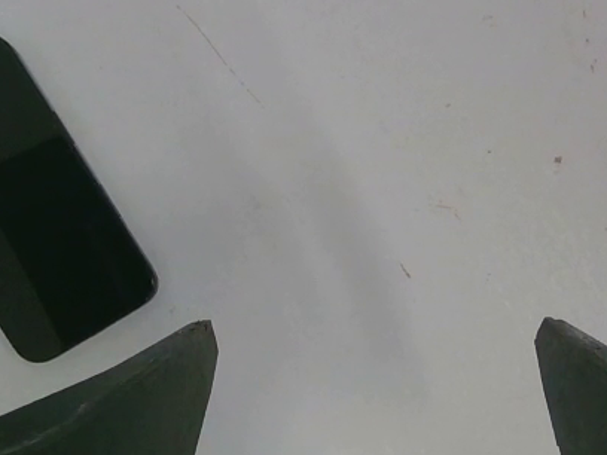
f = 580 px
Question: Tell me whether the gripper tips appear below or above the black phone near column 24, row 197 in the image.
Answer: In the image, the gripper tips are below the black phone near column 24, row 197.

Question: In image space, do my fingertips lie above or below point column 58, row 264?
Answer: The fingertips appear below point column 58, row 264 in the image.

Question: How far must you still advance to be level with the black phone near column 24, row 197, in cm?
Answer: 11.3 cm along the approach axis.

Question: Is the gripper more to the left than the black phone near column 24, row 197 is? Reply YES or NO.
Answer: NO

